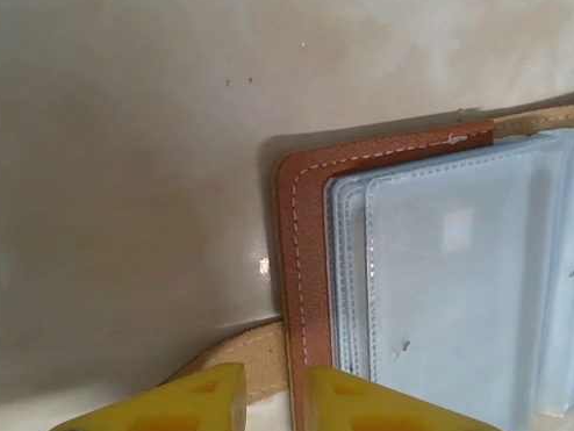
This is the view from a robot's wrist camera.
> Check: the point at x=490, y=236 nearer than 6 centimeters to camera? Return a boolean.
false
> Tell me if the point at x=471, y=9 is beyond 20 centimeters from the camera. Return a boolean.
false
> Checking: how far is the point at x=472, y=374 from my camera right now?
about 13.2 centimeters
> Hey, which is nearer the camera, the point at x=29, y=208 or the point at x=507, y=135?
the point at x=29, y=208
> What's the z-distance of the point at x=140, y=328 from the camera?
about 9.9 centimeters
> Give me the range from the camera to the point at x=250, y=83.
about 9.1 centimeters
